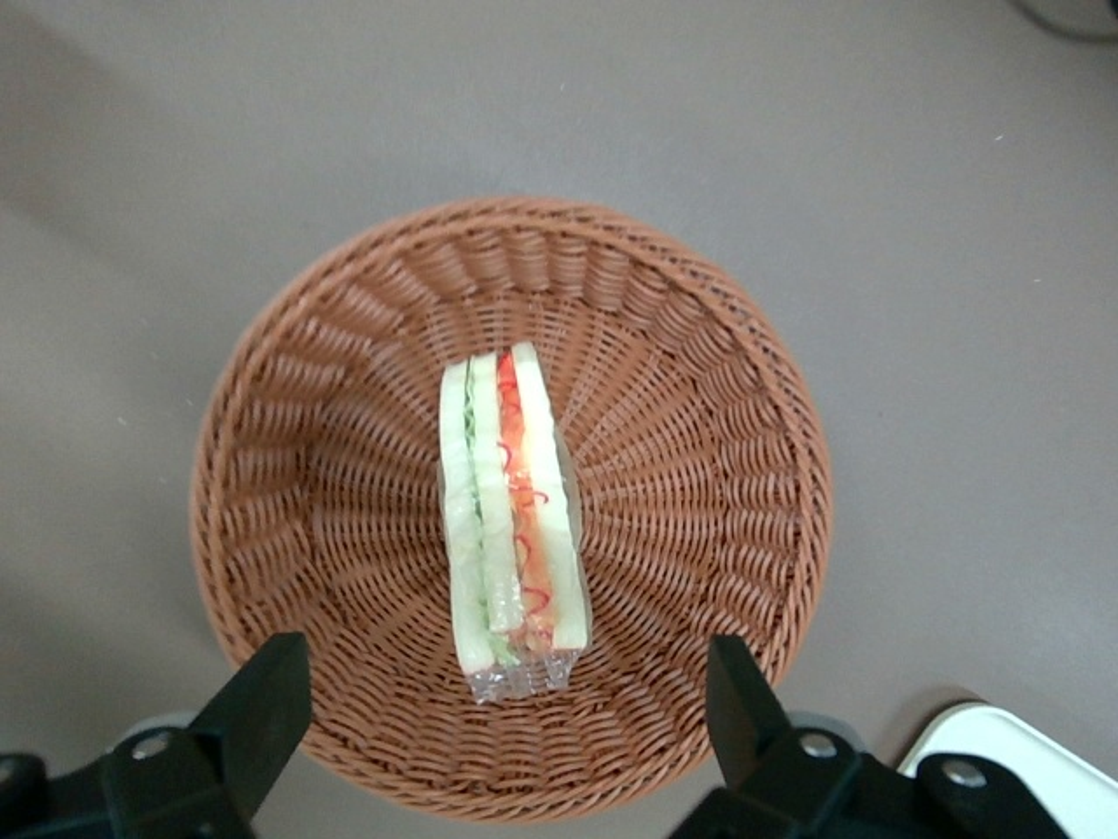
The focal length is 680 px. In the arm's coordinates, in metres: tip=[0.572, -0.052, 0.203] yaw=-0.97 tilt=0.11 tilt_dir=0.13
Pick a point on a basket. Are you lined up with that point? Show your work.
Basket: pixel (685, 411)
Spot straight below the gripper: (518, 553)
Error right in the image ≈ 0.085 m
Error up in the image ≈ 0.047 m
Image right, in the arm's axes = (cos(yaw), sin(yaw)) = (cos(-0.97), sin(-0.97)) = (0.565, -0.825)
Image up, in the arm's axes = (-sin(yaw), cos(yaw)) = (0.825, 0.565)
Move = error right × image right + error up × image up = 0.085 × (0.565, -0.825) + 0.047 × (0.825, 0.565) = (0.087, -0.044) m
Target = tip + move = (0.572, -0.052) + (0.087, -0.044) = (0.659, -0.096) m
Distance to move = √(0.087² + (-0.044)²) = 0.097 m
Lined up (within 0.02 m)? 0.097 ≥ 0.02, so no
